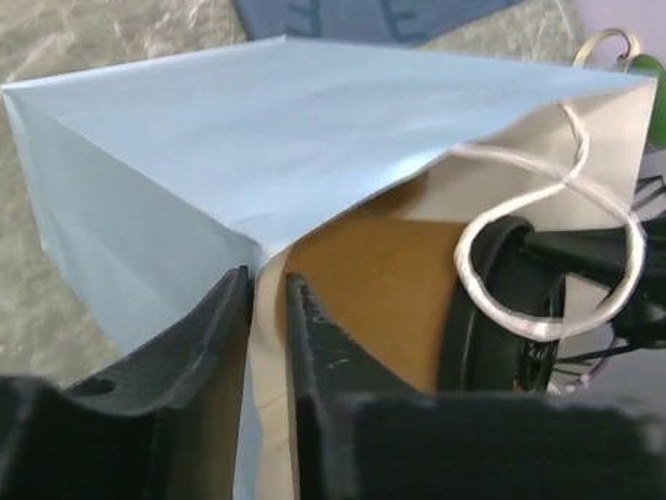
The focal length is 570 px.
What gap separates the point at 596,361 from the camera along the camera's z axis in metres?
0.673

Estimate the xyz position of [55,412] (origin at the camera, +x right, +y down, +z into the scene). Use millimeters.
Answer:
(-19, 11, 38)

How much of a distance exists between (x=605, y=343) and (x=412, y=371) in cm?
55.5

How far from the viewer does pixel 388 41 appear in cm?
55.0

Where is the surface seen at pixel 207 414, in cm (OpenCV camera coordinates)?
(-1.8, 2.3, 8.1)

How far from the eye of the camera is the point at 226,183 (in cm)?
17.2

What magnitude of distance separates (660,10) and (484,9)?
0.808 feet

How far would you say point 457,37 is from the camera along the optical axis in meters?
0.612

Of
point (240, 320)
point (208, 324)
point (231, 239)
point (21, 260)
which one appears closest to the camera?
point (208, 324)

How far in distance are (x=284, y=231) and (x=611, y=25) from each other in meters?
0.779

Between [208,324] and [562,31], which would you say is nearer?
[208,324]

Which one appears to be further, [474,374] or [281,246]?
[474,374]

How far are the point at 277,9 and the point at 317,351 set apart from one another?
446 mm

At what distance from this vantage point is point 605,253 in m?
0.180

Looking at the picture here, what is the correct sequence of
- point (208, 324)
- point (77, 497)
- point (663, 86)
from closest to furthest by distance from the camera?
point (77, 497), point (208, 324), point (663, 86)

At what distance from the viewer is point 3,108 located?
1.183 feet

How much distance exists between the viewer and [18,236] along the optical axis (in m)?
0.360

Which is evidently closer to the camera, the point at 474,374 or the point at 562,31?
the point at 474,374

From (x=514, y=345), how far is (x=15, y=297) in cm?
31.4

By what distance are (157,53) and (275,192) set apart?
1.033ft

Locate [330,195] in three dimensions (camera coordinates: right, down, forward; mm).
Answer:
(-1, -16, 165)

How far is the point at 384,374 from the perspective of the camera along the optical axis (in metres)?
0.085

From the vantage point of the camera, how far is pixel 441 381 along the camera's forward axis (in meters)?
0.184
